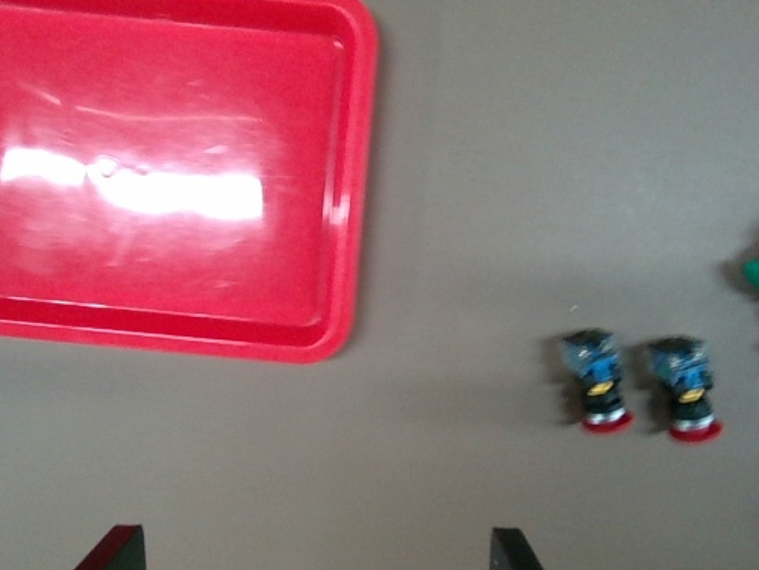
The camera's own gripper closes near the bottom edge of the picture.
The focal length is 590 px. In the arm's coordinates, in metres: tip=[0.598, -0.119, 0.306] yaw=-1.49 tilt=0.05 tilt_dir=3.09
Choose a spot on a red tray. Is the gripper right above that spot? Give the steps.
Red tray: pixel (135, 144)
Where the gripper would land: (344, 364)
Error right in the picture ≈ -0.155 m
Error up in the picture ≈ 0.173 m
Picture right, in the arm's axes = (cos(yaw), sin(yaw)) = (cos(-1.49), sin(-1.49)) = (0.081, -0.997)
Picture up, in the arm's axes = (-sin(yaw), cos(yaw)) = (0.997, 0.081)
Move = error right · picture right + error up · picture up = -0.155 · (0.081, -0.997) + 0.173 · (0.997, 0.081) = (0.160, 0.169) m
Target = tip + move = (0.598, -0.119) + (0.160, 0.169) = (0.758, 0.050) m
Distance to move = √(0.160² + 0.169²) = 0.233 m
Lined up (within 0.02 m)? 0.233 ≥ 0.02, so no
